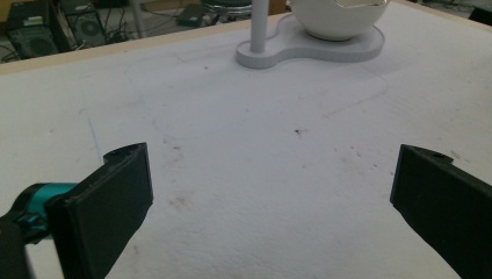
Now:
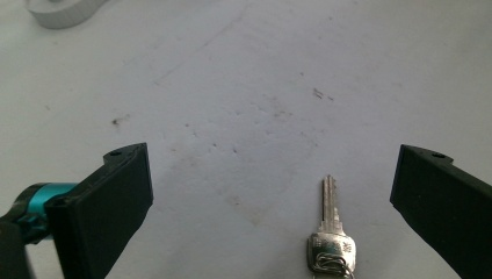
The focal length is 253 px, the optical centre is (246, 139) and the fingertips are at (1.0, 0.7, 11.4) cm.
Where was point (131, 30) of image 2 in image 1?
[303, 81]
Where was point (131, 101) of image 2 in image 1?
[308, 122]
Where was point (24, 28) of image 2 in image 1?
[227, 62]
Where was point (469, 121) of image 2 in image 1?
out of view
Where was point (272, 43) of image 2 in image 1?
[411, 114]
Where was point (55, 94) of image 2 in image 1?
[251, 104]
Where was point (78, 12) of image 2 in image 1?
[268, 61]
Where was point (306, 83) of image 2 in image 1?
[444, 145]
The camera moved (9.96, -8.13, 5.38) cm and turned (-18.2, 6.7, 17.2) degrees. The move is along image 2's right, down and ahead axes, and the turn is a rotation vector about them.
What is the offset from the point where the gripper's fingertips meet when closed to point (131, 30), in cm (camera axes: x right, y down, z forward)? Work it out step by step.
In image 1: (303, 81)
Lens distortion: small
With the camera's turn undone = (303, 81) rotated by (18.2, -6.7, -17.2) degrees = (244, -23)
Parallax in x = 244 − 131 = 113 px
Pixels from centre = 244 − 246 = -2 px
Depth = (focal length × move right − pixels from centre × move ahead) ÷ parallax = (253 × 9.96 − (-2) × 5.38) ÷ 113 = (2519.88 − (-10.76)) ÷ 113 = 2530.64 ÷ 113 = 22.4 cm
Right of the camera = (x − centre x) × depth ÷ focal length = (131 − 246) × 22.4 ÷ 253 = -10.2 cm
Down from the camera = (y − centre y) × depth ÷ focal length = (30 − 139) × 22.4 ÷ 253 = -9.7 cm
Offset = (right, down, depth) − fingertips = (-10.2, -9.7, 22.4) − (1.0, 0.7, 11.4) = (-11.2, -10.4, 11.0) cm
Between the fingers? no
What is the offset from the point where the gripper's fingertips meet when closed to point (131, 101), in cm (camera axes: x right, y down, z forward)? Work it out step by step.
In image 1: (308, 122)
Lens distortion: small
With the camera's turn undone = (308, 122) rotated by (18.2, -6.7, -17.2) degrees = (261, 24)
Parallax in x = 261 − 131 = 130 px
Pixels from centre = 261 − 246 = 15 px
Depth = (focal length × move right − pixels from centre × move ahead) ÷ parallax = (253 × 9.96 − 15 × 5.38) ÷ 130 = (2519.88 − 80.7) ÷ 130 = 2439.18 ÷ 130 = 18.8 cm
Right of the camera = (x − centre x) × depth ÷ focal length = (131 − 246) × 18.8 ÷ 253 = -8.5 cm
Down from the camera = (y − centre y) × depth ÷ focal length = (101 − 139) × 18.8 ÷ 253 = -2.8 cm
Offset = (right, down, depth) − fingertips = (-8.5, -2.8, 18.8) − (1.0, 0.7, 11.4) = (-9.5, -3.5, 7.4) cm
Between the fingers? no
